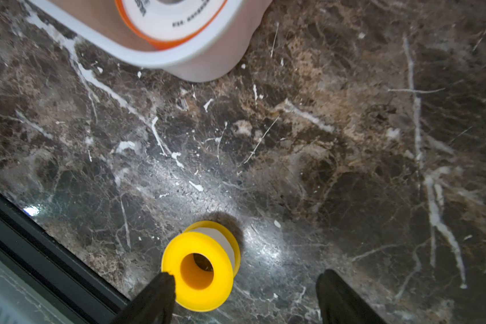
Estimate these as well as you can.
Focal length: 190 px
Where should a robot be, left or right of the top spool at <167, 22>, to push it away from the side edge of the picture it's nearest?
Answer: left
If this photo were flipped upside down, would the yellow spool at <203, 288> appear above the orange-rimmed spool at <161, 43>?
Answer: yes
